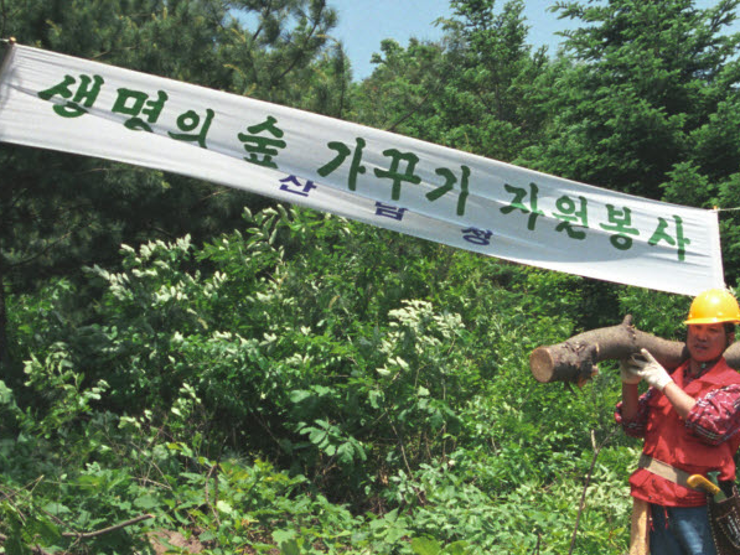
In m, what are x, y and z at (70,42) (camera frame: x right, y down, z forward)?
(-2.02, -1.59, 7.52)

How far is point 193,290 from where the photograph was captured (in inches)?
293

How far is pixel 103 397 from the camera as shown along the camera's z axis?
7.24m

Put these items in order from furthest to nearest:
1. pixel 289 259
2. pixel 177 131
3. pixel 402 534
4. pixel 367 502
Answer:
pixel 289 259 → pixel 367 502 → pixel 177 131 → pixel 402 534

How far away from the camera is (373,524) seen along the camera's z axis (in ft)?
14.8

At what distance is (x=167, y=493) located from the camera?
540 cm

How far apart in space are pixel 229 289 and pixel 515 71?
556 inches

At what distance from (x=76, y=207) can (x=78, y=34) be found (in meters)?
1.30

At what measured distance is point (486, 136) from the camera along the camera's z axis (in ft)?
52.3

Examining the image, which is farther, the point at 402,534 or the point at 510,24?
the point at 510,24

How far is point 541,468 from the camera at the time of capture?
704 centimetres

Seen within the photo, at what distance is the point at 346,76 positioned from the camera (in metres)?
12.8

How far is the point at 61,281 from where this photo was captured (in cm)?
796

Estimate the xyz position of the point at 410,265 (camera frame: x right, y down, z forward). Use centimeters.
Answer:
(30, -9, 801)

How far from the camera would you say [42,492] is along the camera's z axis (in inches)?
180

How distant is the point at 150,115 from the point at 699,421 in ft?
10.2

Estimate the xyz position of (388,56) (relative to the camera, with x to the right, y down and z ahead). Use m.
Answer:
(0.61, -6.94, 34.45)

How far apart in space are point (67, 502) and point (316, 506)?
63.9 inches

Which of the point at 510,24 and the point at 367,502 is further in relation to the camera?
the point at 510,24

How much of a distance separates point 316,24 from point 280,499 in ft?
28.5

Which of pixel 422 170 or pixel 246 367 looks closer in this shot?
pixel 422 170

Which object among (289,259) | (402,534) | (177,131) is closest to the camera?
(402,534)

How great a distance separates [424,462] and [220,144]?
255 centimetres
